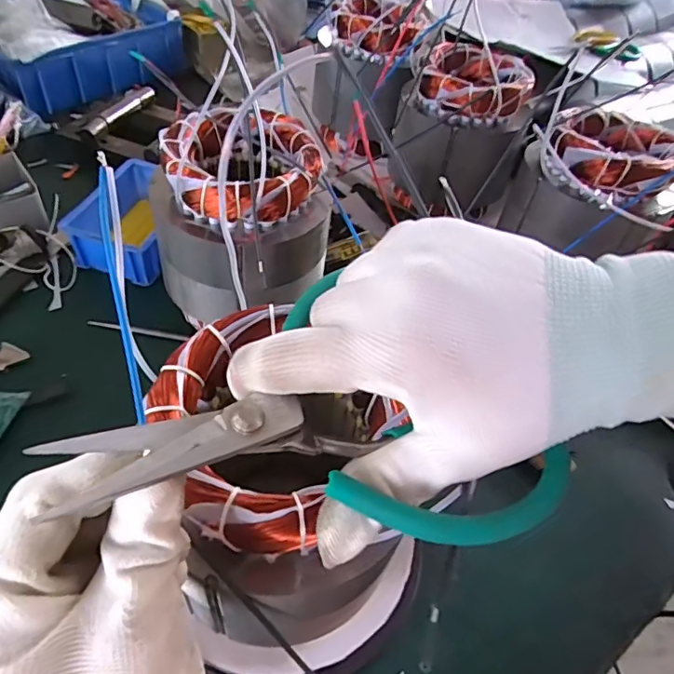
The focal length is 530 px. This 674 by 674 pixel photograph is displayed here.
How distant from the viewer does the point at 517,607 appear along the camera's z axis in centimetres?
40.0

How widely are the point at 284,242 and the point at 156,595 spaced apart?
324 millimetres

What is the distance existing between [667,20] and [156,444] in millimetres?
1426

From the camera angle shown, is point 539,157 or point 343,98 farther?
point 343,98

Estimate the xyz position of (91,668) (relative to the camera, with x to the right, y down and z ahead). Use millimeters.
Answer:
(-72, 97, 154)

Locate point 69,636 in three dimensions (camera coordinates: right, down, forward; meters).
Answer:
(-0.081, 0.090, 0.160)

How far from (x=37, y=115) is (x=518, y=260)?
0.78 metres

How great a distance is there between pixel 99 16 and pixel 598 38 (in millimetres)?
785

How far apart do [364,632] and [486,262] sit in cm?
28.9

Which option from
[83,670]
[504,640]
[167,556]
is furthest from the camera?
[504,640]

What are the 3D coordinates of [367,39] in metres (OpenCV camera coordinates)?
(0.039, -0.381, 0.678)

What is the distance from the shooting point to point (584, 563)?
417 mm

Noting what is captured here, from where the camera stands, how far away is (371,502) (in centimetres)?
17.2

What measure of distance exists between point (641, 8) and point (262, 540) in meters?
1.33

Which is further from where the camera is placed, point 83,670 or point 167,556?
point 167,556

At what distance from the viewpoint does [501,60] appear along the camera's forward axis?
2.106 ft

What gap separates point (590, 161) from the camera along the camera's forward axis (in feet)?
1.65

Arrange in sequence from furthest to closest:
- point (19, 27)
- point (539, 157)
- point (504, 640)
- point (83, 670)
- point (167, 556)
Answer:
point (19, 27) → point (539, 157) → point (504, 640) → point (167, 556) → point (83, 670)

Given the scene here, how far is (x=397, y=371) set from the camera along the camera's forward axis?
170 mm

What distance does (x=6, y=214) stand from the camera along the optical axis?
0.54 meters

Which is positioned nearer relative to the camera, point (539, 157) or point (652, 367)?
point (652, 367)

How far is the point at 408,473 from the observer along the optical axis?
0.18 m

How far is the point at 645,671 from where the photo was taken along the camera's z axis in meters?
1.07
